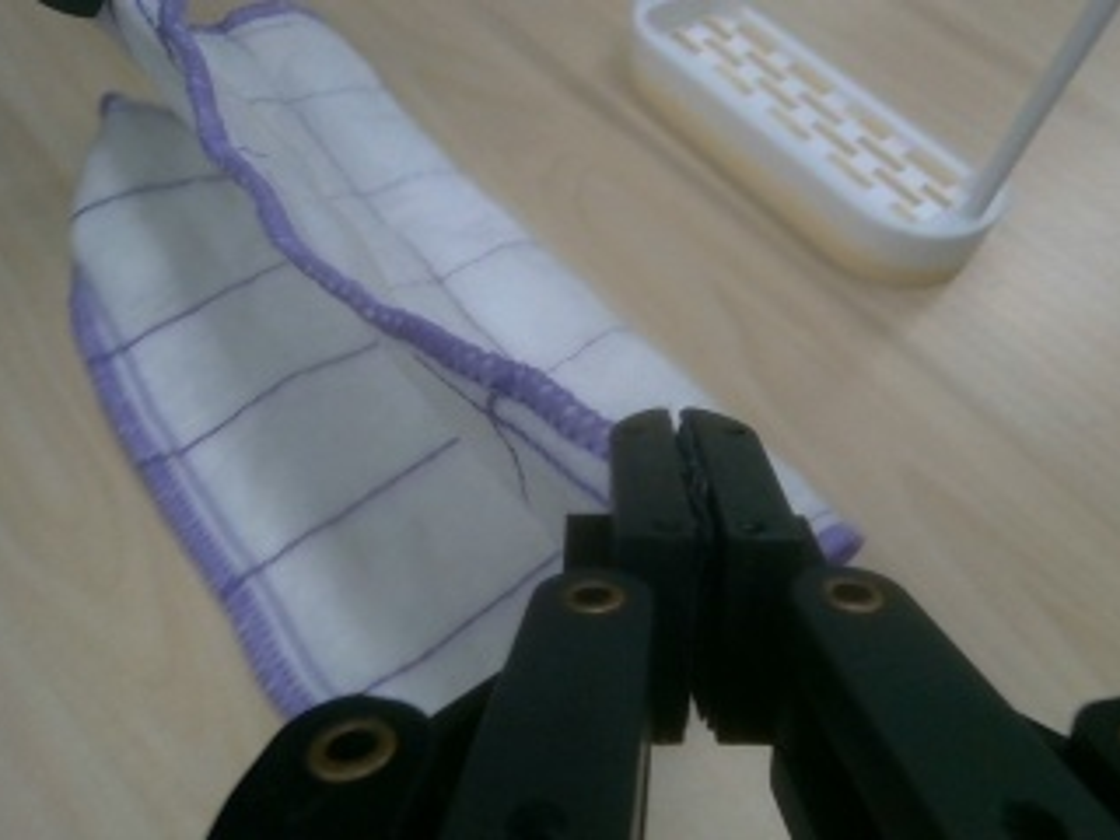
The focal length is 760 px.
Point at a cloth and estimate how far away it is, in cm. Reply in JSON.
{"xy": [372, 376], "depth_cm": 22.4}
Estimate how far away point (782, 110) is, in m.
0.293
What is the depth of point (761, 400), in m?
0.236
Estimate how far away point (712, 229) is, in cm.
27.3
